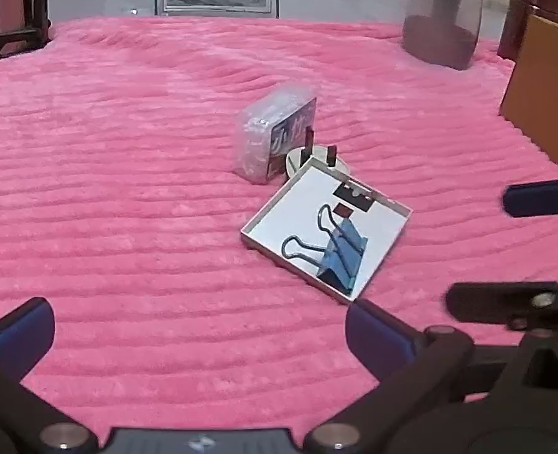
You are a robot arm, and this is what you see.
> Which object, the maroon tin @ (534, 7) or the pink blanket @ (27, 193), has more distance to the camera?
maroon tin
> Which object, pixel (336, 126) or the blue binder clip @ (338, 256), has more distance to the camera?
pixel (336, 126)
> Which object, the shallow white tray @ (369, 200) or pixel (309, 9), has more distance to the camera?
pixel (309, 9)
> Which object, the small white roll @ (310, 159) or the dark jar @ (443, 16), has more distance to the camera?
dark jar
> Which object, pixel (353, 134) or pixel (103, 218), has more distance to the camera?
pixel (353, 134)
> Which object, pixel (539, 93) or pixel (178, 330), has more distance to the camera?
pixel (539, 93)
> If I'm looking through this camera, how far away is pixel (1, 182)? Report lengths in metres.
0.308
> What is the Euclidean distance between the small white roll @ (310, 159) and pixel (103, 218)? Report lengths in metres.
0.155
